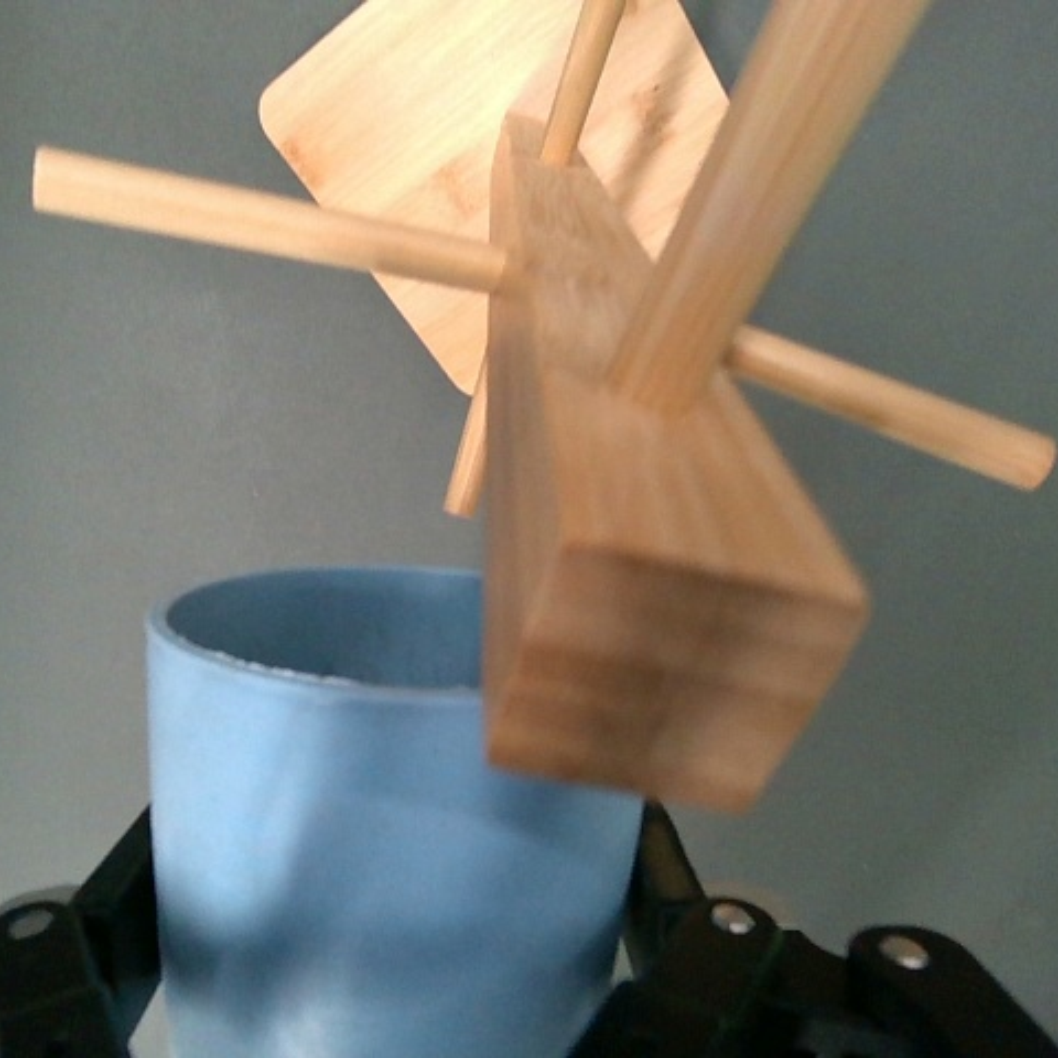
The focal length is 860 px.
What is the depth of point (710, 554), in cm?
6.1
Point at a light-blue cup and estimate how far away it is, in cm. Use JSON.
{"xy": [378, 893], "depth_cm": 9.7}
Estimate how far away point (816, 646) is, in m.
0.063
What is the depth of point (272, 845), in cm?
9.9
